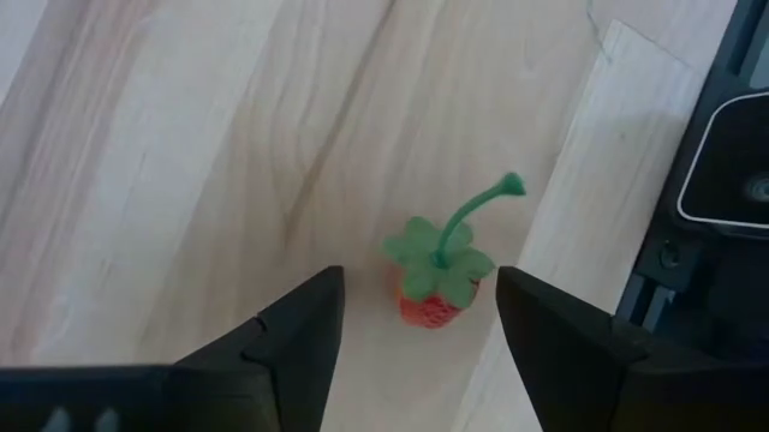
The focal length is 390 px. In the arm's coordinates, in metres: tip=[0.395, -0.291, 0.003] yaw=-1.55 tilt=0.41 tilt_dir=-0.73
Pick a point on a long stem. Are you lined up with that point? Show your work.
Long stem: at (470, 204)
Going straight down, the gripper lands at: (423, 287)
Gap right in the picture ≈ 0.015 m
Gap up in the picture ≈ 0.023 m
Picture right, in the arm's axes = (cos(yaw), sin(yaw)) = (cos(-1.55), sin(-1.55)) = (0.021, -1.000)
Picture up, in the arm's axes = (-sin(yaw), cos(yaw)) = (1.000, 0.021)
Move = gap right × picture right + gap up × picture up = 0.015 × (0.021, -1.000) + 0.023 × (1.000, 0.021) = (0.023, -0.015) m
New position = tip + move = (0.395, -0.291) + (0.023, -0.015) = (0.418, -0.306) m
Length of the move = √(0.023² + (-0.015)²) = 0.027 m
Lined up (within 0.02 m)? 0.027 ≥ 0.02, so no
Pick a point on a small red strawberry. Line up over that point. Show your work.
Small red strawberry: at (431, 307)
Going straight down, the gripper lands at: (423, 287)
Gap right in the picture ≈ -0.001 m
Gap up in the picture ≈ -0.004 m
Picture right, in the arm's axes = (cos(yaw), sin(yaw)) = (cos(-1.55), sin(-1.55)) = (0.021, -1.000)
Picture up, in the arm's axes = (-sin(yaw), cos(yaw)) = (1.000, 0.021)
Move = gap right × picture right + gap up × picture up = -0.001 × (0.021, -1.000) + (-0.004) × (1.000, 0.021) = (-0.004, 0.001) m
New position = tip + move = (0.395, -0.291) + (-0.004, 0.001) = (0.391, -0.290) m
Length of the move = √((-0.004)² + 0.001²) = 0.004 m
Lined up already (within 0.02 m)? 0.004 < 0.02, so yes
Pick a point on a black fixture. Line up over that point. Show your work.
Black fixture: at (721, 157)
Going straight down, the gripper lands at: (423, 287)
Gap right in the picture ≈ 0.092 m
Gap up in the picture ≈ 0.037 m
Picture right, in the arm's axes = (cos(yaw), sin(yaw)) = (cos(-1.55), sin(-1.55)) = (0.021, -1.000)
Picture up, in the arm's axes = (-sin(yaw), cos(yaw)) = (1.000, 0.021)
Move = gap right × picture right + gap up × picture up = 0.092 × (0.021, -1.000) + 0.037 × (1.000, 0.021) = (0.039, -0.091) m
New position = tip + move = (0.395, -0.291) + (0.039, -0.091) = (0.434, -0.382) m
Length of the move = √(0.039² + (-0.091)²) = 0.099 m
Lined up already (within 0.02 m)? 0.099 ≥ 0.02, so no
